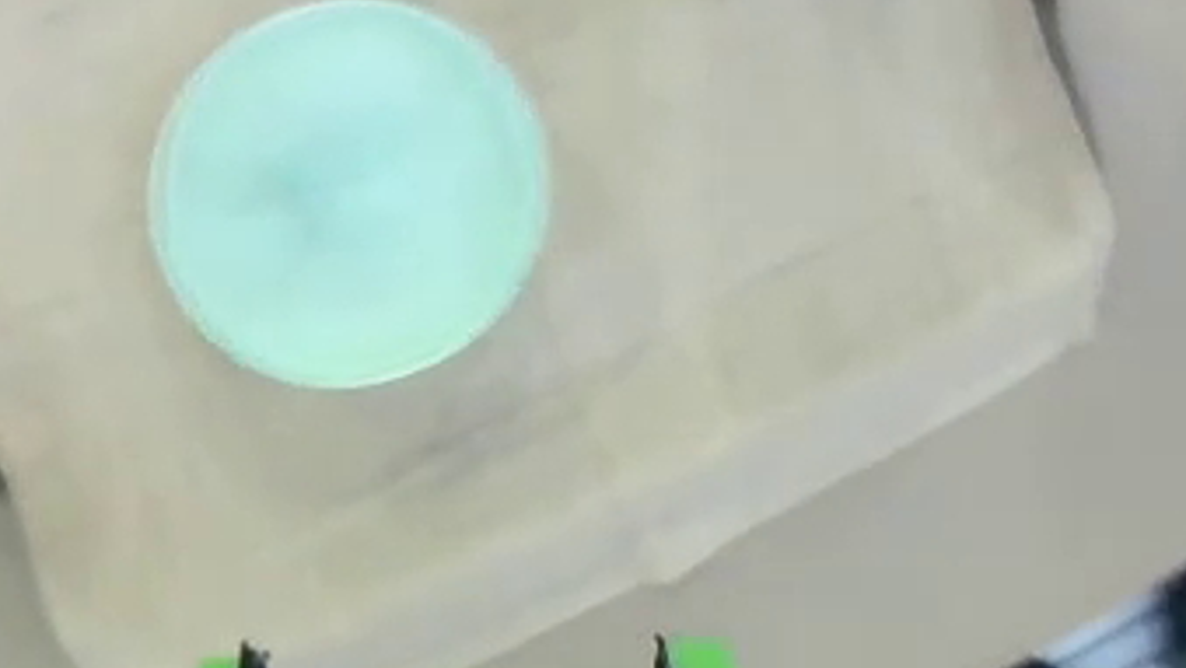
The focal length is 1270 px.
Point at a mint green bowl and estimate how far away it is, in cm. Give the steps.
Location: (351, 166)
Opposite edges: (148, 194), (547, 194)
Apparent size = 547 − 148 = 399 px
Actual size ≈ 12.1 cm
Distance = focal length × actual size / apparent size = 1270 × 12.1 / 399 = 38.5 cm
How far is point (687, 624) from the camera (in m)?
0.477
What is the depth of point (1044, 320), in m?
0.457
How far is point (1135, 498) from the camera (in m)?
0.493
